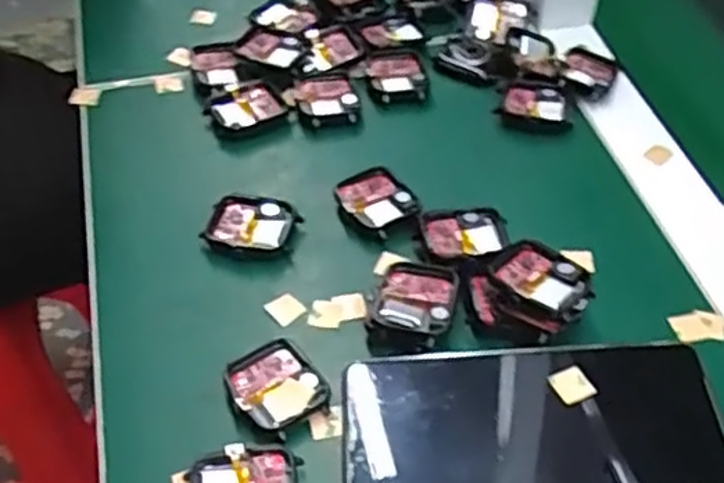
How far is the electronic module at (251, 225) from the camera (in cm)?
43.4
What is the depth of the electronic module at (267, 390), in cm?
36.7
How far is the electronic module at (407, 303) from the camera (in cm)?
39.0
